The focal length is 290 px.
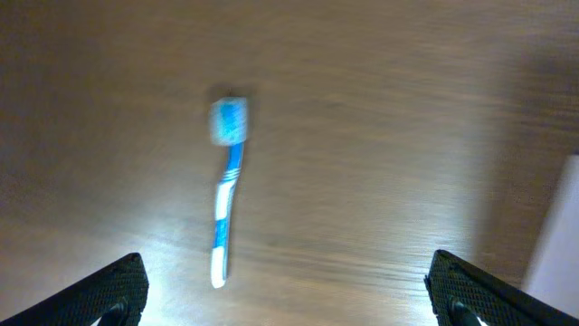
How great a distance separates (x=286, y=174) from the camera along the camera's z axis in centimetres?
26.2

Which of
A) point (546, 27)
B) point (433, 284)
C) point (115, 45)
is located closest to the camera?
point (433, 284)

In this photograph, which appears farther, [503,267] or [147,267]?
[147,267]

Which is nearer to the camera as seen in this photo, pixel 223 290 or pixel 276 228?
pixel 276 228

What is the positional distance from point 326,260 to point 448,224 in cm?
11.5

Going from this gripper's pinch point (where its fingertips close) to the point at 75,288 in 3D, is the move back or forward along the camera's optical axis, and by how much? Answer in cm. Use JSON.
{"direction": "back", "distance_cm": 2.6}

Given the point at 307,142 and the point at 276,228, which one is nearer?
the point at 307,142

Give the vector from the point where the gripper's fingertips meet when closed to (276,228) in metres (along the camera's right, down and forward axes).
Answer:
(-0.012, 0.028, 0.184)

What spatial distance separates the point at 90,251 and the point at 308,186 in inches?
9.90

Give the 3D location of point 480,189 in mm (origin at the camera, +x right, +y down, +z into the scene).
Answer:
(160, 22, 245)

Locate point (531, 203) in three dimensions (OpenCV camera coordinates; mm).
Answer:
(201, 33, 243)

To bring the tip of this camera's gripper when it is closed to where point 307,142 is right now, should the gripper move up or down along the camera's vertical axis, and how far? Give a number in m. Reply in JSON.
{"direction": "up", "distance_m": 0.052}

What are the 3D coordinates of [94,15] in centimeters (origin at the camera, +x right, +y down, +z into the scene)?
(-16.3, -12.3, 24.2)

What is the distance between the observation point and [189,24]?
235 millimetres

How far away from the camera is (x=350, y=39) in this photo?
22.3 centimetres

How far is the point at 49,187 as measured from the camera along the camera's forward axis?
0.299m

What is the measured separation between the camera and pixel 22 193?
1.000ft

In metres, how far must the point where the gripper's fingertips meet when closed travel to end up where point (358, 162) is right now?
0.170

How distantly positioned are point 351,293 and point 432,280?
218 millimetres

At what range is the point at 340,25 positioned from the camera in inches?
8.71

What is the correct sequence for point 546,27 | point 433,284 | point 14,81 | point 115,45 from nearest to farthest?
point 433,284 < point 546,27 < point 115,45 < point 14,81

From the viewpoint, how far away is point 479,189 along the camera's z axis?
0.803ft

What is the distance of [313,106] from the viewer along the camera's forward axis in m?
0.242

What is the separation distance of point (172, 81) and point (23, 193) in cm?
21.2

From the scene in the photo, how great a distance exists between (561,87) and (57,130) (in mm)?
428

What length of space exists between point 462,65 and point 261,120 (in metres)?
0.161

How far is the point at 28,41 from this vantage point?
0.837 ft
